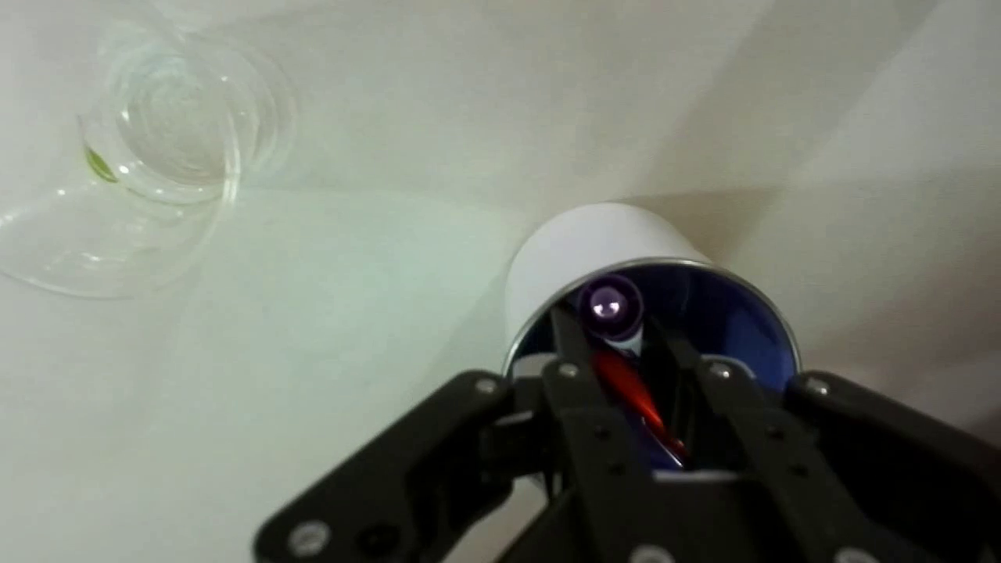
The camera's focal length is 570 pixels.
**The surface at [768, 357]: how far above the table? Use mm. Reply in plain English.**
Its height is 77 millimeters.

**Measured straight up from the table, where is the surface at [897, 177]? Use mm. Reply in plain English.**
It's 0 millimeters up.

